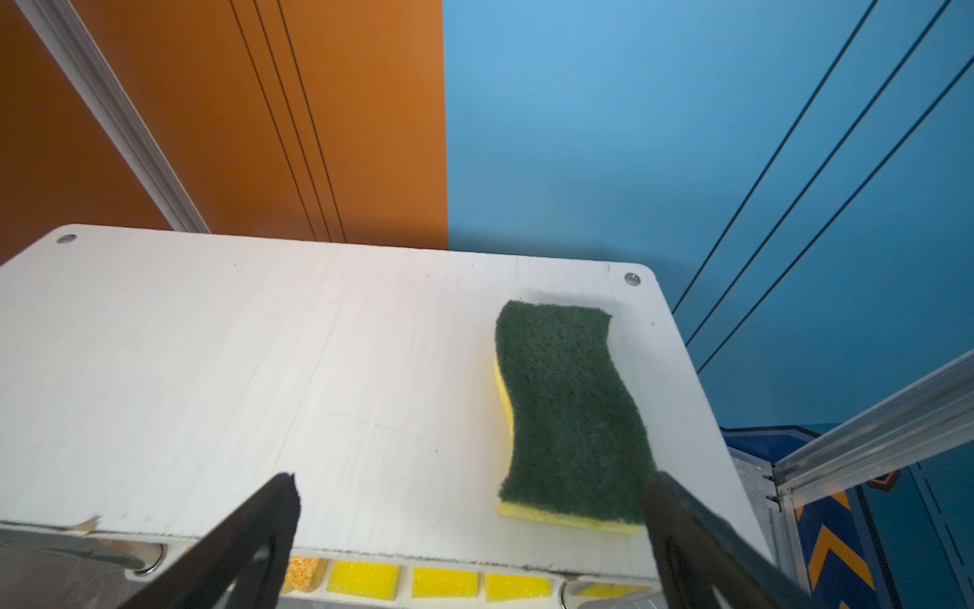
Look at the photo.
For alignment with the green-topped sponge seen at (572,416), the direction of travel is right.
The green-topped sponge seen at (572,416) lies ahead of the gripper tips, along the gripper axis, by 2.5 in.
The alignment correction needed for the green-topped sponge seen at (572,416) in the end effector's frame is 1.9 in right and 1.5 in down.
